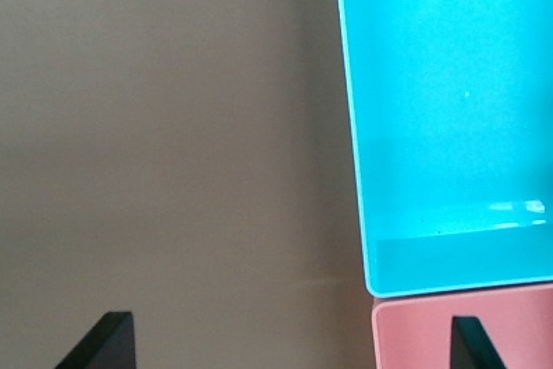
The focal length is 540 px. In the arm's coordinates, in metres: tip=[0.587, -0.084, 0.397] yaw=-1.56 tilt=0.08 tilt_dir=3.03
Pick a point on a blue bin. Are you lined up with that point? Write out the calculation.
Blue bin: pixel (489, 39)
Where the gripper would land: (322, 117)
Offset right in the image ≈ 0.168 m
Offset up in the image ≈ 0.076 m
Image right, in the arm's axes = (cos(yaw), sin(yaw)) = (cos(-1.56), sin(-1.56)) = (0.011, -1.000)
Image up, in the arm's axes = (-sin(yaw), cos(yaw)) = (1.000, 0.011)
Move = offset right * image right + offset up * image up = 0.168 * (0.011, -1.000) + 0.076 * (1.000, 0.011) = (0.078, -0.167) m
Goal = tip + move = (0.587, -0.084) + (0.078, -0.167) = (0.665, -0.251) m
Distance to move = sqrt(0.078^2 + (-0.167)^2) = 0.184 m
Lined up (within 0.02 m)? 0.184 >= 0.02, so no
